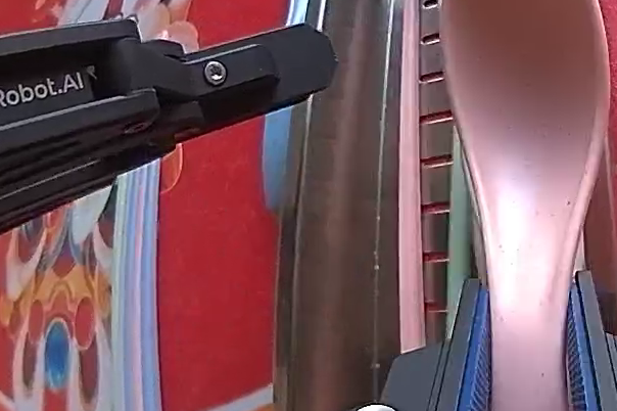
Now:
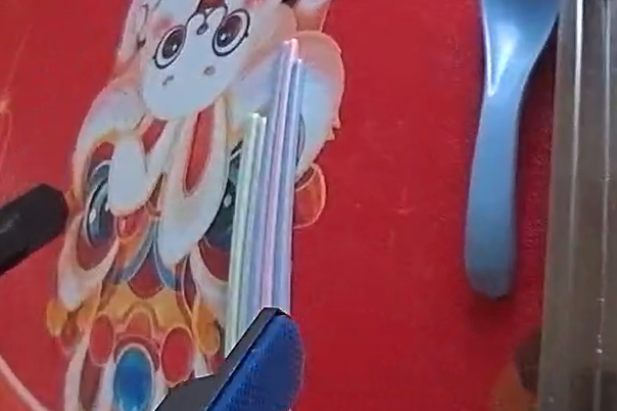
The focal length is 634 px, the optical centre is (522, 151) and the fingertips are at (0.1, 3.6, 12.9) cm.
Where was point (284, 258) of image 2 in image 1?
[152, 220]
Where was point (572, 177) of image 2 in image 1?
[343, 104]
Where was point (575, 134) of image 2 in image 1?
[350, 67]
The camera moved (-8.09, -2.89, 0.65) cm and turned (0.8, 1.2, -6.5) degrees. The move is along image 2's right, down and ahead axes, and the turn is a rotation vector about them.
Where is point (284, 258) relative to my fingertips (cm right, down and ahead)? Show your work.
In image 1: (152, 220)
Lens distortion: too large to triangulate
Depth by eye ≈ 24.2 cm
Right of the camera ≈ -9.7 cm
Down from the camera ≈ 4.3 cm
From the fingertips = (right, down, depth) − fingertips = (-9.7, 4.3, 24.2) − (0.1, 3.6, 12.9) = (-9.8, 0.7, 11.3) cm
Would closing now pinch that exact spot? no
